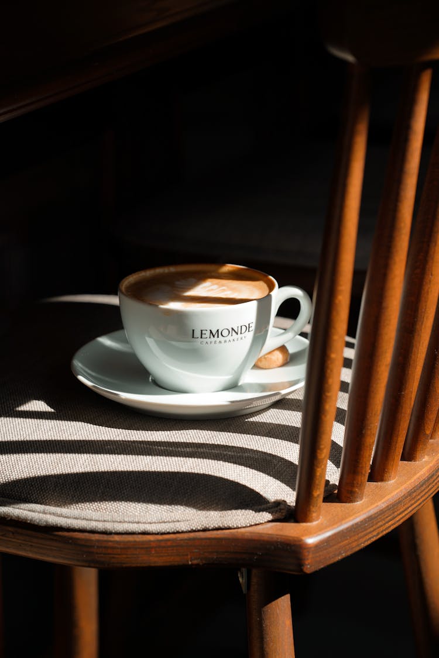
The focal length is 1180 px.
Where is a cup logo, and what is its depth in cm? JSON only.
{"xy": [222, 334], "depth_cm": 72.9}
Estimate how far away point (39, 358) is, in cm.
83.8
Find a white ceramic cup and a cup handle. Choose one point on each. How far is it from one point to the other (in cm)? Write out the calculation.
White ceramic cup: at (204, 330), depth ≈ 72.5 cm
Cup handle: at (297, 321), depth ≈ 80.4 cm
Difference in the image plane ≈ 6.3 cm
Depth difference = 80.4 - 72.5 = 7.9 cm
Total distance = √(difference in the image plane² + depth difference²) = √(6.3² + 7.9²) = 10.1 cm
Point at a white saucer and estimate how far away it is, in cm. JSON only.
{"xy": [156, 400], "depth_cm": 73.6}
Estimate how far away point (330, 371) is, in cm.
61.5
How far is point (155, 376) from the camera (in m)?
0.76
